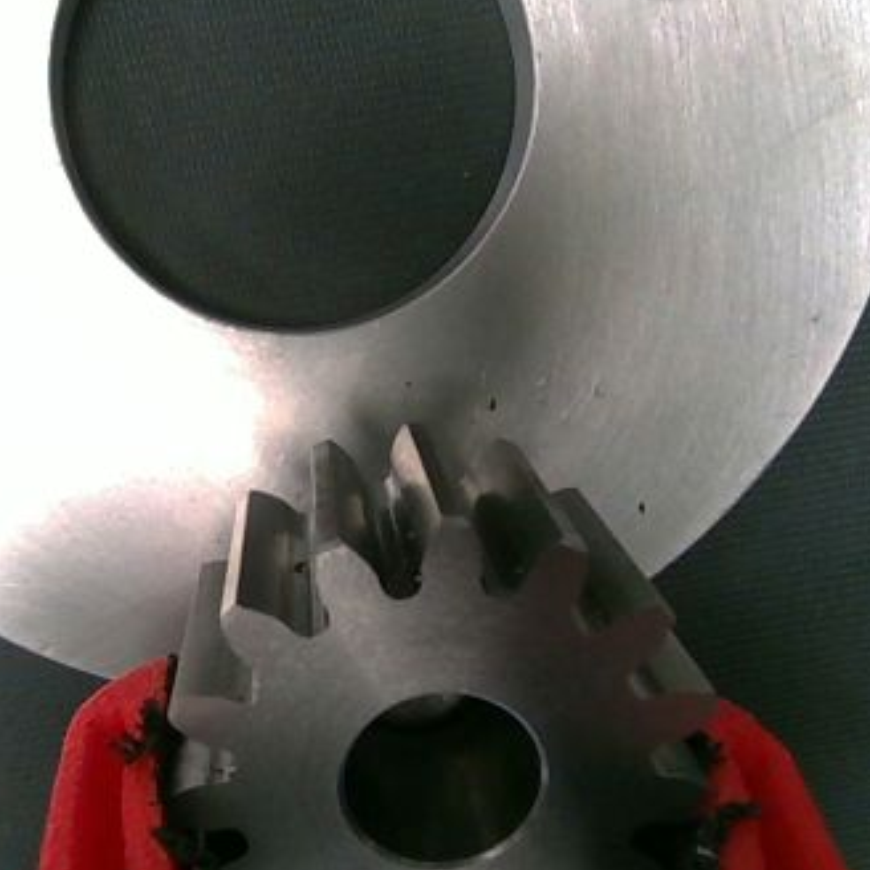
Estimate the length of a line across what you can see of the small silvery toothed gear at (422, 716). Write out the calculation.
Real size ≈ 4.0 cm
Opposite edges: (177, 676), (693, 762)
Apparent size = √((693 − 177)² + (762 − 676)²) = 523 px
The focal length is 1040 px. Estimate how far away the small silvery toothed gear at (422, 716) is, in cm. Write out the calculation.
Distance from the camera = focal length × real size ÷ apparent size = 1040 × 4.0 ÷ 523 = 8.0 cm
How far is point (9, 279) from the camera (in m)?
0.109
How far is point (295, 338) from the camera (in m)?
0.113
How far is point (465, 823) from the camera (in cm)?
8.2
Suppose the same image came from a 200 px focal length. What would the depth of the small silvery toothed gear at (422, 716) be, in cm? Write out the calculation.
Distance from the camera = focal length × real size ÷ apparent size = 200 × 4.0 ÷ 523 = 1.5 cm
